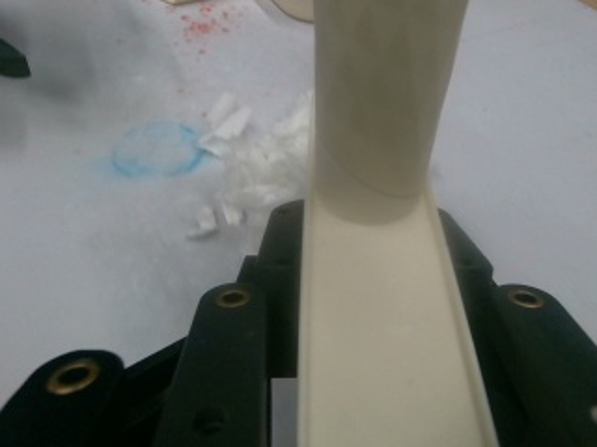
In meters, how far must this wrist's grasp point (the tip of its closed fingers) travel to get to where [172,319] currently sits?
0.09

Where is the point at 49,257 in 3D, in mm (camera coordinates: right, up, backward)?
(-107, -15, -182)

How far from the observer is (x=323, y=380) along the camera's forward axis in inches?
2.57

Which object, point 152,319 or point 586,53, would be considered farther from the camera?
point 586,53

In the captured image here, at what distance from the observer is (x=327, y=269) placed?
81 mm

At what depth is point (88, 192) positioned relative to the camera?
204mm

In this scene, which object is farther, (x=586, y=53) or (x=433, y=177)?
(x=586, y=53)

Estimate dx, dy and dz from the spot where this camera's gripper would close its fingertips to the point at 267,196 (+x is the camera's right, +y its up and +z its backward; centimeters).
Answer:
(-3.1, 2.0, -9.2)

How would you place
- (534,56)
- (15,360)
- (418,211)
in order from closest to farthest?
(418,211)
(15,360)
(534,56)

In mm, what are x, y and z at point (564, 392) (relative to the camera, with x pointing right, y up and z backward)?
(35, -22, -50)

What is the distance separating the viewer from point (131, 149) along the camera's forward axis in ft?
0.73

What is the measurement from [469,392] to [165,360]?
0.05 metres

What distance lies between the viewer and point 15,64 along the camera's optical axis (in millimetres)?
204

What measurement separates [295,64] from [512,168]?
15.5 centimetres

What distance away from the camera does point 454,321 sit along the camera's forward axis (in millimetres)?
71

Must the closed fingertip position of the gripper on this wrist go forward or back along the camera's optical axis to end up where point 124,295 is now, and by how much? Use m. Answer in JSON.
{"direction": "forward", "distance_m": 0.059}

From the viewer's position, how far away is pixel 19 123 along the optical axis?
233 mm

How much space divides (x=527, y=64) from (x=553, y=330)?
0.953 feet

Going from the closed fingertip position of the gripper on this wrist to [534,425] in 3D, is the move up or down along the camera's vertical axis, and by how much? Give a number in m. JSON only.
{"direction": "down", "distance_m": 0.021}

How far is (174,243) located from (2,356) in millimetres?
73

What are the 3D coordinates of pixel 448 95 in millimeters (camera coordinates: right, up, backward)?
(99, 84, -260)

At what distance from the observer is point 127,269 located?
0.18 m

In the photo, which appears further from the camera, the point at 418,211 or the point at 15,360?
the point at 15,360

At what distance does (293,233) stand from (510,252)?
137mm

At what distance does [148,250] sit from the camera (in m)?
0.18

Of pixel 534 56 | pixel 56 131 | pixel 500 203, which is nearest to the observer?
pixel 500 203

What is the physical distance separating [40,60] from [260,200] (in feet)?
0.61
